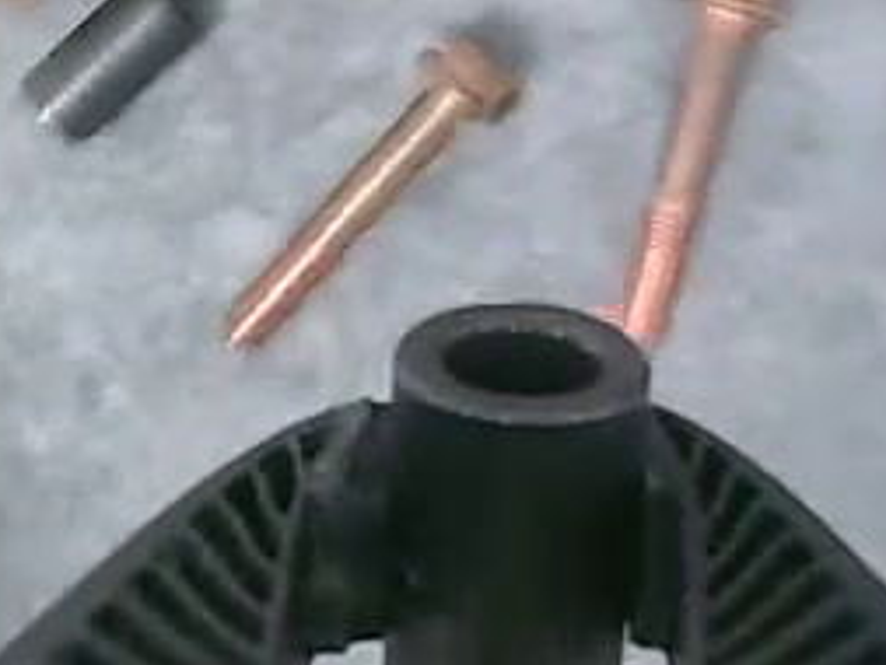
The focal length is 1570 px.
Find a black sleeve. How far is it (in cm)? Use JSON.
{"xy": [509, 610], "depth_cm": 11.9}
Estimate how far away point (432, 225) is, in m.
0.311
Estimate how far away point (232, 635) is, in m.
0.101
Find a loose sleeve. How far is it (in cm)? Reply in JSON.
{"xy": [113, 54], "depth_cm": 31.1}
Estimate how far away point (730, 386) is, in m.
0.295
